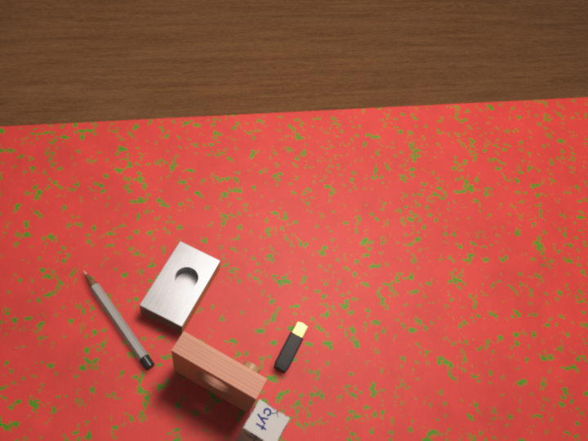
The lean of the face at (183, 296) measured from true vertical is 90 degrees.
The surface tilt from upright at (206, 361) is 90 degrees.
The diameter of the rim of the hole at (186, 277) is 25 mm.
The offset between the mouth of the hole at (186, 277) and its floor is 16 mm.
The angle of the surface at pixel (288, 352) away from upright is 90 degrees.
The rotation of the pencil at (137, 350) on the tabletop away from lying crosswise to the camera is 51 degrees.
